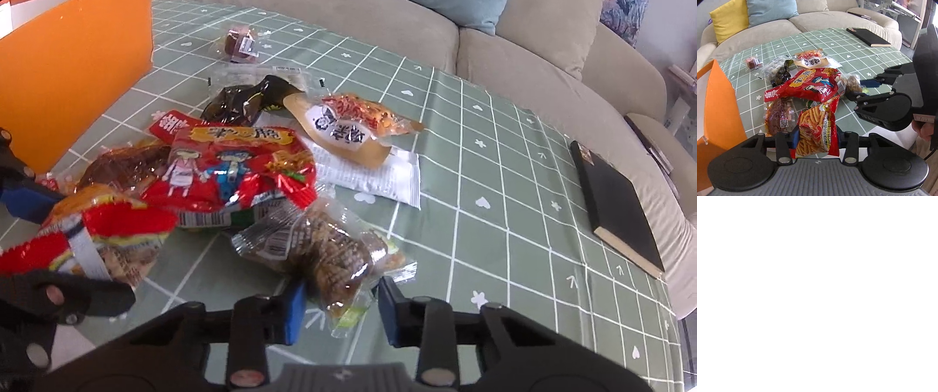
<question>How far from the black notebook at (869, 36) is the dark meat pack at (779, 116) (inches)?</question>
<answer>20.1 in</answer>
<question>Is the separation between the black notebook at (869, 36) and the camera under 8 in?</question>
<answer>no</answer>
<question>which is nearer, the tan peanut pack at (810, 60) or the dark meat pack at (779, 116)</question>
<answer>the dark meat pack</answer>
<question>What's the camera's distance to the big red bag at (811, 84) (inches)?</question>
<answer>7.4 in</answer>
<question>What depth would a depth sensor at the camera report for the green checked tablecloth at (847, 49) (inches)?</question>
<answer>14.1 in</answer>
